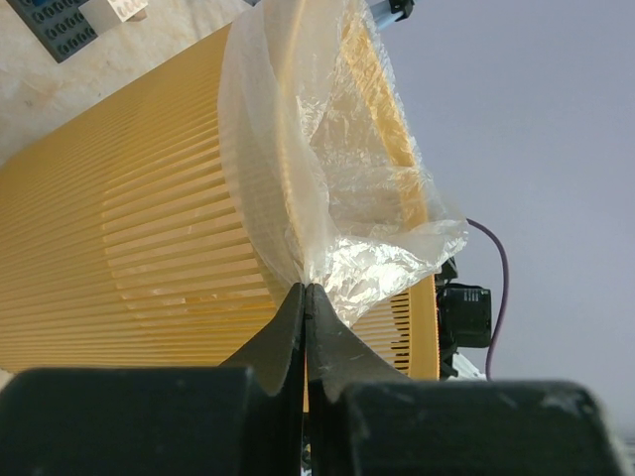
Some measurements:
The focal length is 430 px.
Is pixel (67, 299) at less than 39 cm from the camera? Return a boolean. True
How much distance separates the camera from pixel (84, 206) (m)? 0.205 m.
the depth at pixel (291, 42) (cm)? 16.6 cm.
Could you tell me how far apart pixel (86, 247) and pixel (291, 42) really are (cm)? 13.5 cm.
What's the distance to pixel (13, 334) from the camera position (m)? 0.256 m.
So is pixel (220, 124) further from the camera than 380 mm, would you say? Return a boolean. False
